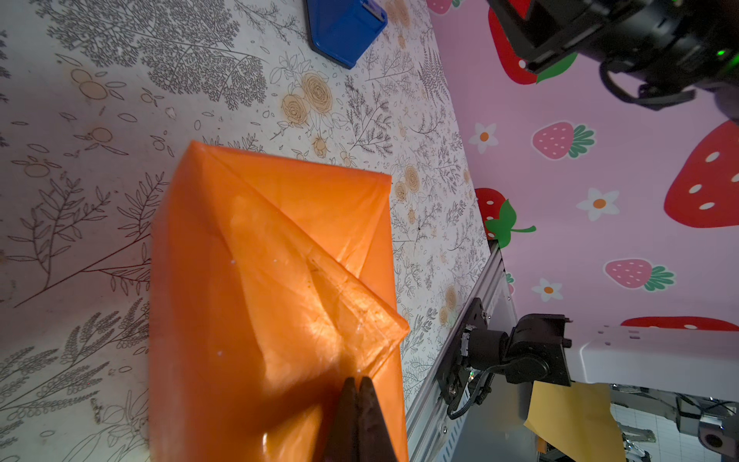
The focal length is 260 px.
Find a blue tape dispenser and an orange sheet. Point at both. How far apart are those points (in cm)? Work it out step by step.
Blue tape dispenser: pixel (345, 23), depth ~ 25.1 cm
Orange sheet: pixel (275, 316), depth ~ 7.7 cm
Difference in the image plane ~ 22.0 cm
Depth difference = 25.1 - 7.7 = 17.4 cm
Distance = sqrt(difference in the image plane**2 + depth difference**2) = sqrt(22.0**2 + 17.4**2) = 28.0 cm
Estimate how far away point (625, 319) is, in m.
0.569
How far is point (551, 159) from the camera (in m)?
0.533
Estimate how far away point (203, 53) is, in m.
0.196
